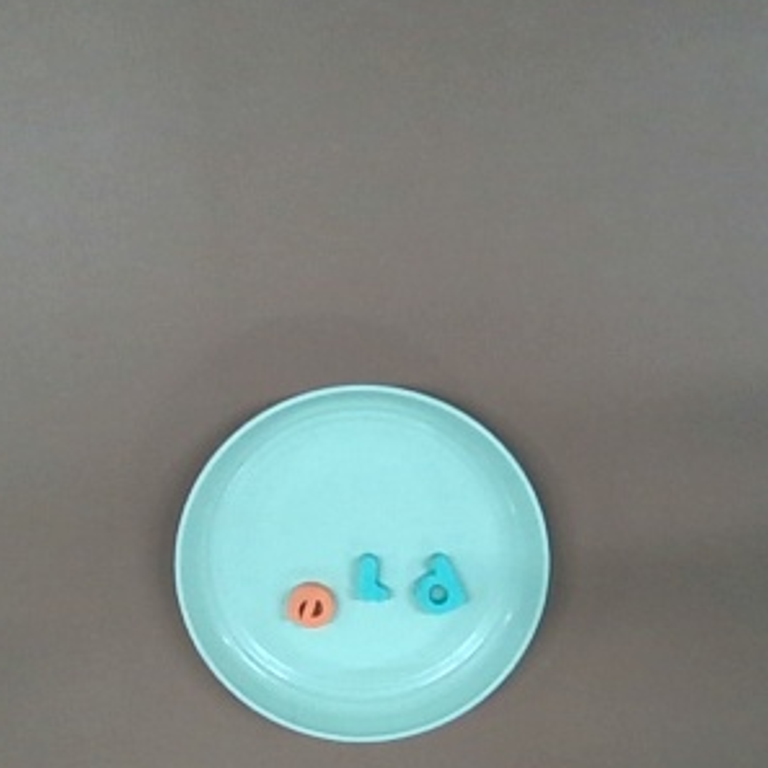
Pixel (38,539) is 0 mm above the table.
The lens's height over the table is 530 mm.
